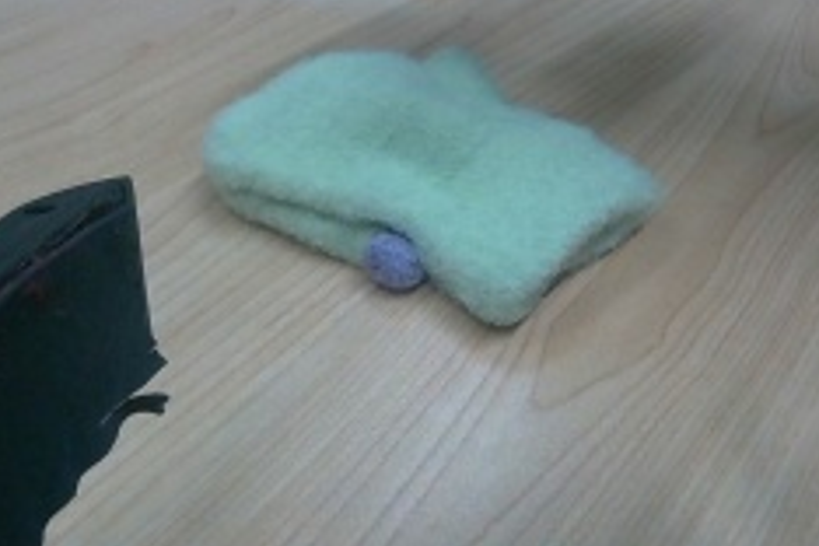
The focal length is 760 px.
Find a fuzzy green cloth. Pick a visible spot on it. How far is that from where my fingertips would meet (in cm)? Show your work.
Where the fingertips would meet: pixel (505, 236), depth ~ 11.4 cm
Fuzzy green cloth: pixel (376, 141), depth ~ 19.9 cm
Forward = object depth - fingertip depth = 19.9 - 11.4 = 8.5 cm
Right of the fingertips ~ -2.7 cm
Down from the fingertips ~ -1.9 cm
Total distance = sqrt(forward**2 + right**2 + down**2) = sqrt(8.5**2 + (-2.7)**2 + (-1.9)**2) = 9.1 cm
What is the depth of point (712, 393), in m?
0.16
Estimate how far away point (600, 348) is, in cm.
17.0
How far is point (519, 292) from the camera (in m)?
0.17
